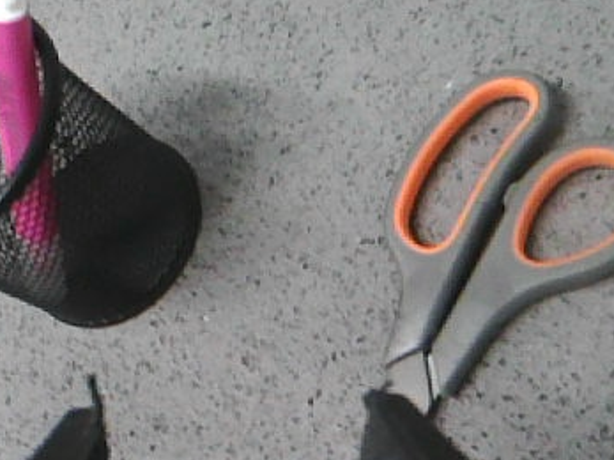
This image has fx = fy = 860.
1. Quick one: the point at x=45, y=68 or the point at x=496, y=98, which is farther out from the camera?
the point at x=496, y=98
2. How far away from the viewer does the point at x=308, y=388 sit in mm?
287 millimetres
3. Tell me whether the point at x=501, y=241 is closer to the camera than the point at x=214, y=130.
yes
4. Quick check: how far is the point at x=501, y=241 from the point at x=214, y=130 in mm?
126 millimetres
5. how far away is the point at x=291, y=381 from the point at x=406, y=236
I need it in mm.
62 millimetres
